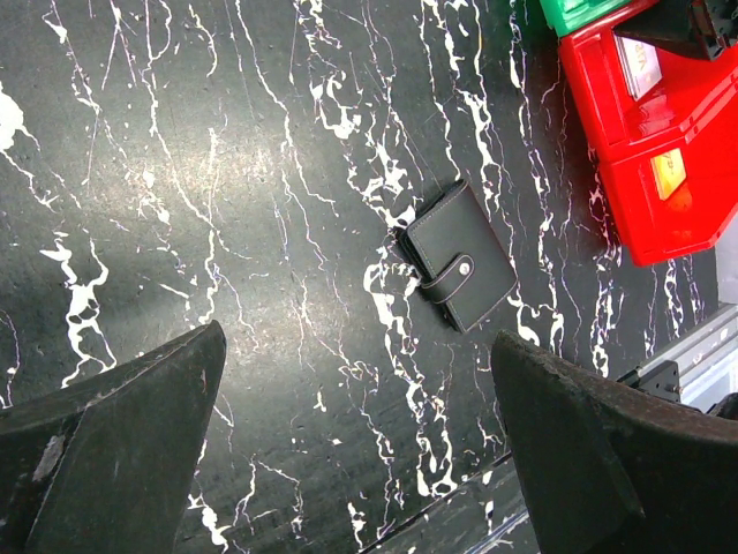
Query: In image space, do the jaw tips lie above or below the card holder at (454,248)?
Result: Below
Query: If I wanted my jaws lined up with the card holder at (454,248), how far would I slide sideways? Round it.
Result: Right by 8 cm
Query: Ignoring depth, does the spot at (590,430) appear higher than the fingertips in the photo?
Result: No
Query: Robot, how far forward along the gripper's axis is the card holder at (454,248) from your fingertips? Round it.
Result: 17 cm
